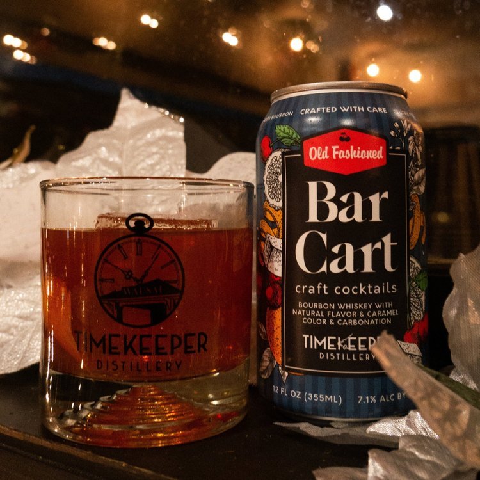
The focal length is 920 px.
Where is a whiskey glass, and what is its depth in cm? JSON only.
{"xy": [146, 308], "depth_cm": 32.5}
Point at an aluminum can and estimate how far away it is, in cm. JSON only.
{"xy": [338, 248], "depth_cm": 34.0}
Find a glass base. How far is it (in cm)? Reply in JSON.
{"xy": [145, 409], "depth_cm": 32.9}
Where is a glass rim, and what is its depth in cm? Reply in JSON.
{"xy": [143, 179], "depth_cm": 33.6}
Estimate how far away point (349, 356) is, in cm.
34.1
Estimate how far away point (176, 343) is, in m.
0.329
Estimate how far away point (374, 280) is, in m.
0.342
